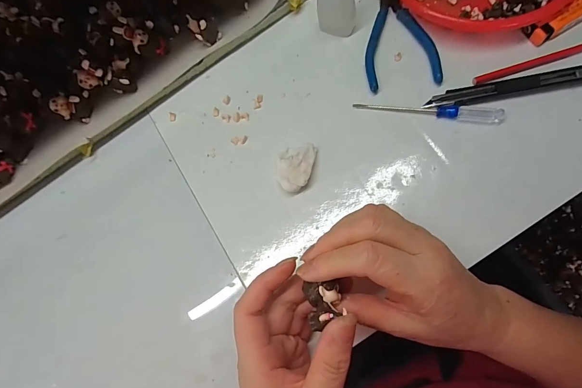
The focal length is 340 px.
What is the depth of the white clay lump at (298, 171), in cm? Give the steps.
Opposite edges: (296, 146), (296, 193)
Actual span parallel to the image plane ≈ 4.0 cm
Span in the image = 193 − 146 = 47 px
Distance = focal length × actual span ÷ span in the image = 340 × 4.0 ÷ 47 = 28.9 cm
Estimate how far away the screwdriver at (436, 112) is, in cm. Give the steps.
Opposite edges: (354, 108), (505, 117)
Actual span parallel to the image plane ≈ 13.1 cm
Span in the image = √((505 − 354)² + (117 − 108)²) = 151 px
Distance = focal length × actual span ÷ span in the image = 340 × 13.1 ÷ 151 = 29.5 cm
